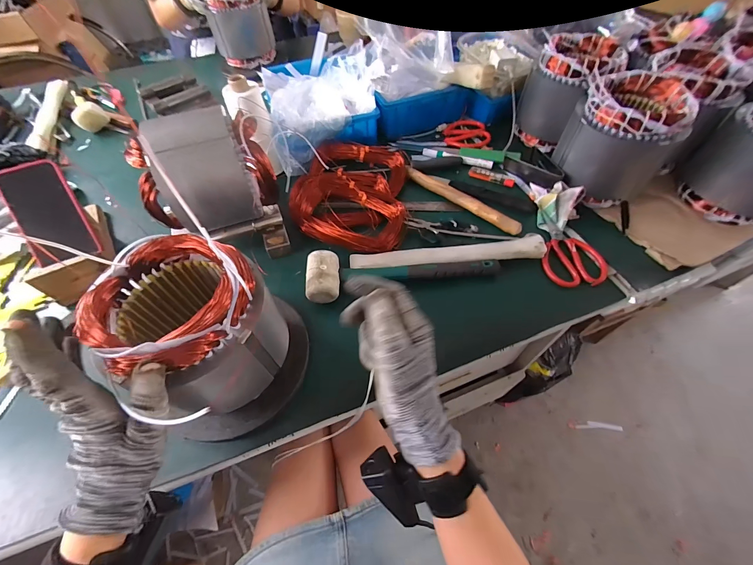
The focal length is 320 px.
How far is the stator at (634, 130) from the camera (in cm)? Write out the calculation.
Opposite edges: (684, 85), (586, 203)
True span parallel to the image plane ≈ 25.0 cm
Span in pixels = √((684 - 586)² + (203 - 85)²) = 153 px
Depth = focal length · true span / span in pixels = 320 · 25.0 / 153 = 52.3 cm
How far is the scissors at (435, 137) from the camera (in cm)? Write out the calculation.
Opposite edges: (391, 142), (490, 143)
True span parallel to the image plane ≈ 21.7 cm
Span in pixels = √((490 - 391)² + (143 - 142)²) = 99 px
Depth = focal length · true span / span in pixels = 320 · 21.7 / 99 = 70.1 cm
